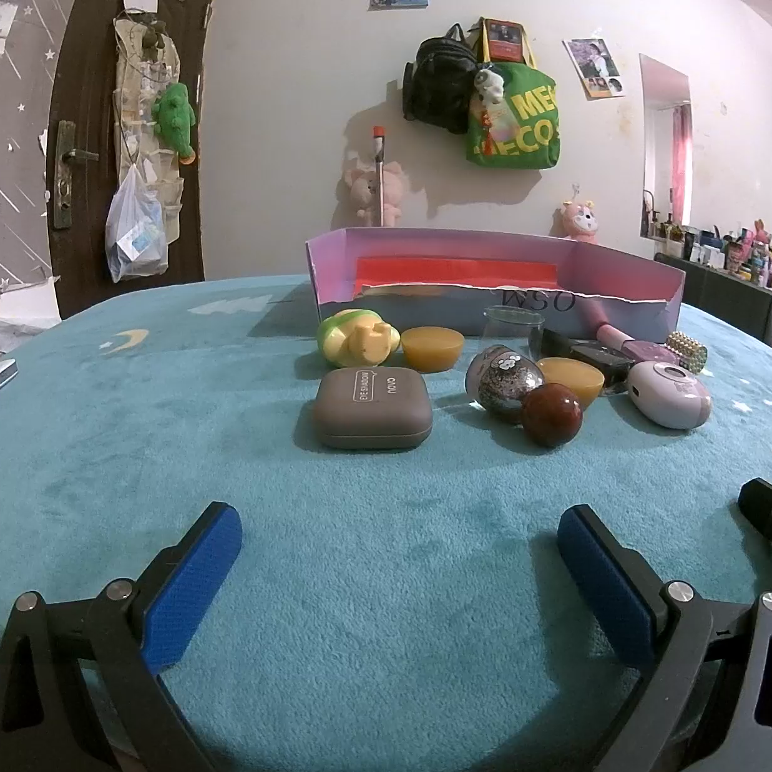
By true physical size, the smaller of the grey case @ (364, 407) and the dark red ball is the dark red ball.
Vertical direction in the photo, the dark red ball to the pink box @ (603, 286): up.
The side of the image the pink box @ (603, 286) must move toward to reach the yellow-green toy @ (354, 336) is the left.
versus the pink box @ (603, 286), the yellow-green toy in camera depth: closer
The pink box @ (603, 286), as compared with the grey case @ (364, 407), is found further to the right in the image.
